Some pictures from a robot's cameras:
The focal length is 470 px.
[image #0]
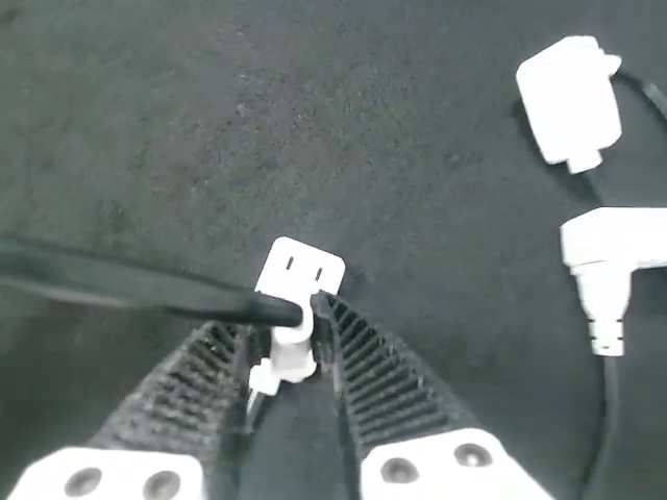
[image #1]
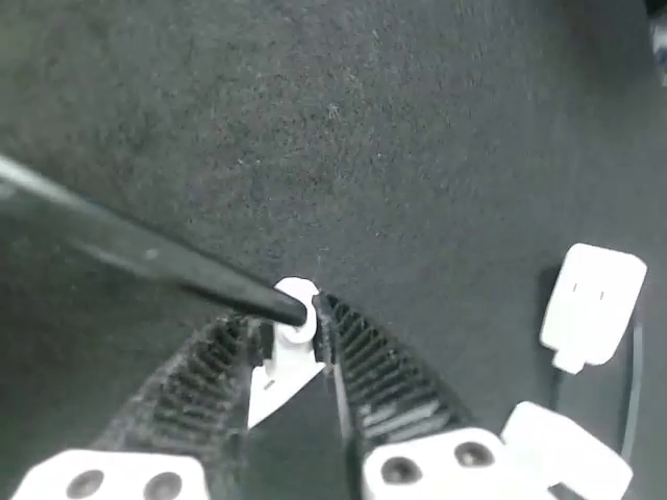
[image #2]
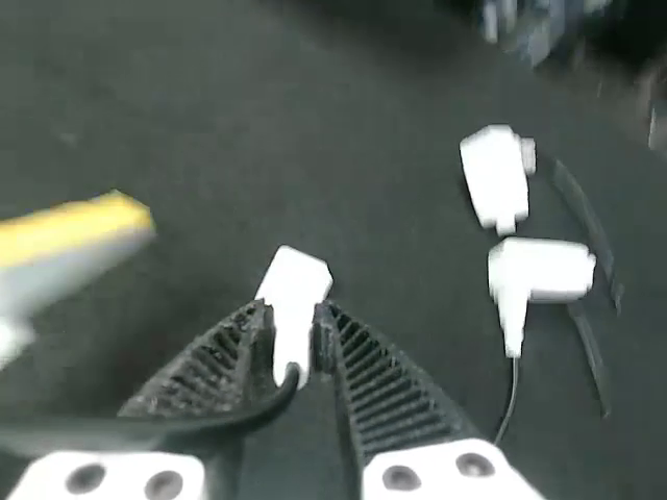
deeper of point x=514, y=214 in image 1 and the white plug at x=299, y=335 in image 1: Point x=514, y=214 in image 1.
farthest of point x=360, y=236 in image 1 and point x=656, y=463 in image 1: Point x=656, y=463 in image 1.
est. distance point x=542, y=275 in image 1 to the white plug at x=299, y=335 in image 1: 156mm.
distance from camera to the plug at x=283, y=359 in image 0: 120mm.
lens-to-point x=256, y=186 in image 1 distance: 176mm.
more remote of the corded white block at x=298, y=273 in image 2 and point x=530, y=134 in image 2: Point x=530, y=134 in image 2.
